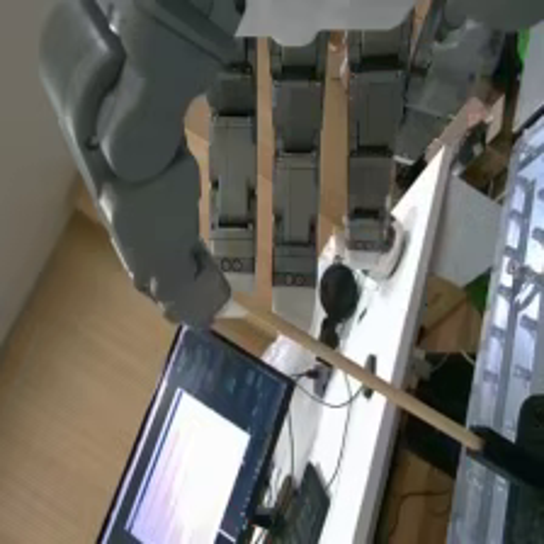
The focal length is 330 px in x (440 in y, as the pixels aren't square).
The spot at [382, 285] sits 70 cm from the camera.
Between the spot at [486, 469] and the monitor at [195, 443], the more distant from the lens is the monitor at [195, 443].
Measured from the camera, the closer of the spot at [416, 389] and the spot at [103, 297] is the spot at [416, 389].
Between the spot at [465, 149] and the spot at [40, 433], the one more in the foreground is the spot at [465, 149].
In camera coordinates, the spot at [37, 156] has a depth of 195 cm.
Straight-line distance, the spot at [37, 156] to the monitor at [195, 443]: 185 cm.
